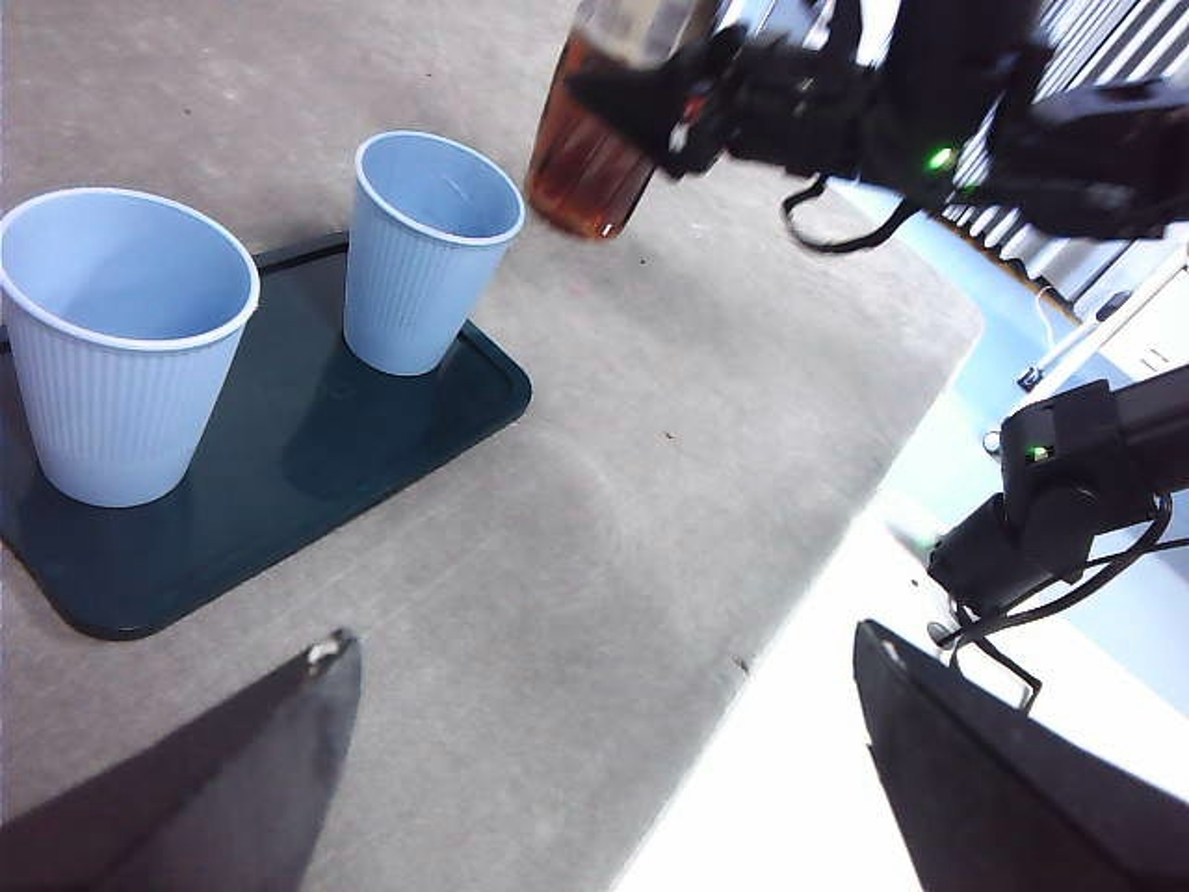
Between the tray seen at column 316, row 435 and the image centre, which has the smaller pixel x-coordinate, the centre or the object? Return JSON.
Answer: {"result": "the object"}
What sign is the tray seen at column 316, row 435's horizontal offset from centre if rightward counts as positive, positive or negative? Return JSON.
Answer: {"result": "negative"}
